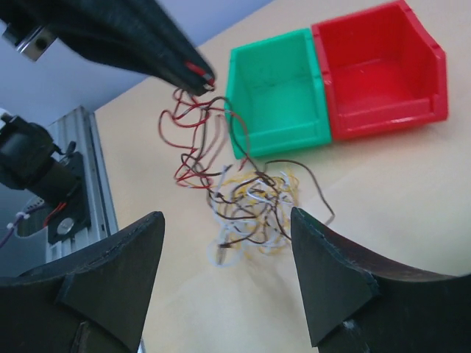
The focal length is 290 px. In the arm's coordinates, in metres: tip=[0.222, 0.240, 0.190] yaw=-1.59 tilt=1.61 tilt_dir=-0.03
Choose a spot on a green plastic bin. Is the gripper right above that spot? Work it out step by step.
Green plastic bin: pixel (275, 84)
Spot straight below the gripper: (289, 316)
Gap right in the image ≈ 0.026 m (measured parallel to the ground, though from here the point appears left of the landing spot)
Gap up in the image ≈ 0.348 m
Image right, in the arm's axes = (cos(yaw), sin(yaw)) = (cos(-1.59), sin(-1.59)) = (-0.019, -1.000)
Image up, in the arm's axes = (-sin(yaw), cos(yaw)) = (1.000, -0.019)
Move = gap right · image right + gap up · image up = 0.026 · (-0.019, -1.000) + 0.348 · (1.000, -0.019) = (0.348, -0.033) m
New position = tip + move = (0.222, 0.240) + (0.348, -0.033) = (0.570, 0.207) m
Length of the move = √(0.348² + (-0.033)²) = 0.350 m
Lined up (within 0.02 m)? 0.350 ≥ 0.02, so no
